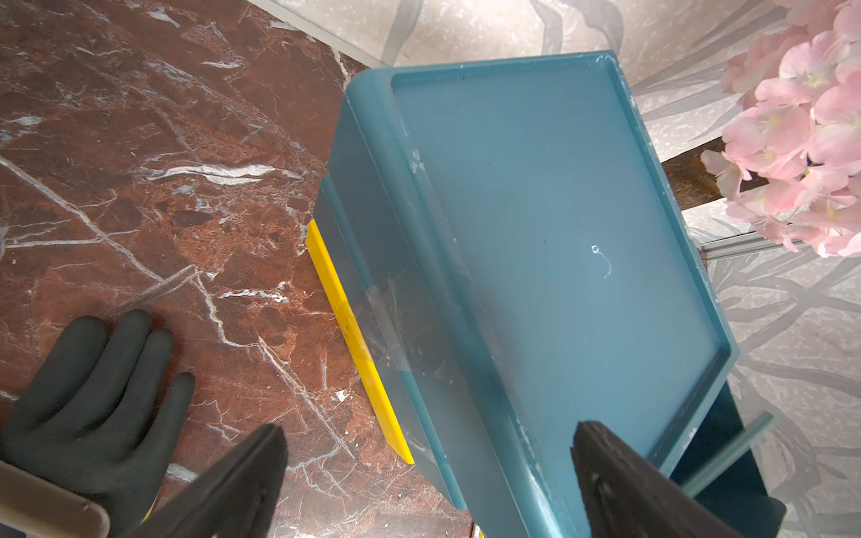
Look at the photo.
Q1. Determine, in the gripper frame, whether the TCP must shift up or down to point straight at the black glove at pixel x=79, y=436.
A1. down

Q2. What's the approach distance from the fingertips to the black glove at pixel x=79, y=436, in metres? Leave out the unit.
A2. 0.068

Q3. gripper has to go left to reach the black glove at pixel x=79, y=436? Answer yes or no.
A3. yes

